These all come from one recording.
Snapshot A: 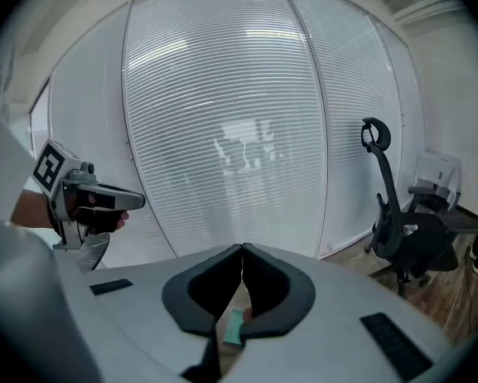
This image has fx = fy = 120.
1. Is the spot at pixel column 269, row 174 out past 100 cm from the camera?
no
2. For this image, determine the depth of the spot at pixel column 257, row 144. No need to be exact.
~59 cm
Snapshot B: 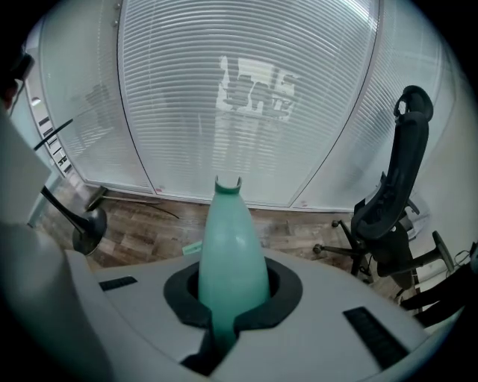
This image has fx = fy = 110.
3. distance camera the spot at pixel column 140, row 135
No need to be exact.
~44 cm
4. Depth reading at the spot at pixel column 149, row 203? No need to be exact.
~74 cm
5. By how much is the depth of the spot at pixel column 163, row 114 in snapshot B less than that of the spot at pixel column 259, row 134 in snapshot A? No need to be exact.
19 cm
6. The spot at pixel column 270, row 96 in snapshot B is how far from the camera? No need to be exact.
~36 cm
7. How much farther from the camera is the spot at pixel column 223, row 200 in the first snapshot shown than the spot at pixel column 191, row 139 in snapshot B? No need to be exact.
20 cm
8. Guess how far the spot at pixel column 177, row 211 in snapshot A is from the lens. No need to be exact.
~69 cm
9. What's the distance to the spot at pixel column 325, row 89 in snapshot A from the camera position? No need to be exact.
~49 cm
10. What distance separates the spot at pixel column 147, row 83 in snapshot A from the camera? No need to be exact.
~43 cm
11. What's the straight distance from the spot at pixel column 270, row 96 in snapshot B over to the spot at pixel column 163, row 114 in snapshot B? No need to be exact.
~45 cm
